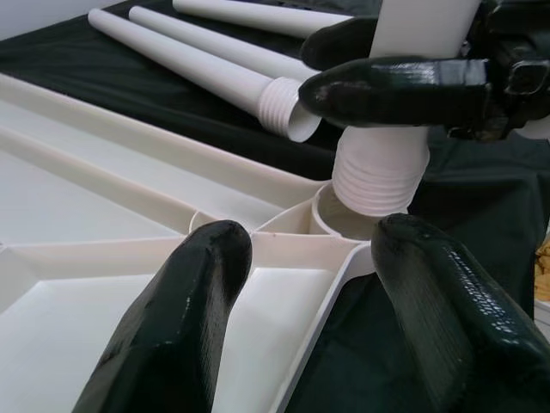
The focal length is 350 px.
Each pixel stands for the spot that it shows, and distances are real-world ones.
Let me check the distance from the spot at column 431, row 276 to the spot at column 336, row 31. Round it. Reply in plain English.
approx 15 cm

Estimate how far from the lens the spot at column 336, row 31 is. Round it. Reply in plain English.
Its depth is about 18 cm.

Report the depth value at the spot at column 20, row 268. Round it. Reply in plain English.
Somewhere near 18 cm.

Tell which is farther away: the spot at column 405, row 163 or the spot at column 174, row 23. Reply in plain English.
The farther one is the spot at column 174, row 23.

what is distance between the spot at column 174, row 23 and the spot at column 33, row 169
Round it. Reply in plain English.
roughly 24 cm

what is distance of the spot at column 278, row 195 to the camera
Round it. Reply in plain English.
Approximately 21 cm.

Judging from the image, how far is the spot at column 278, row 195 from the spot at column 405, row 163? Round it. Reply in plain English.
It comes to 8 cm.

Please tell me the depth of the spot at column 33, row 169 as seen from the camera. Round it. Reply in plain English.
Approximately 24 cm.

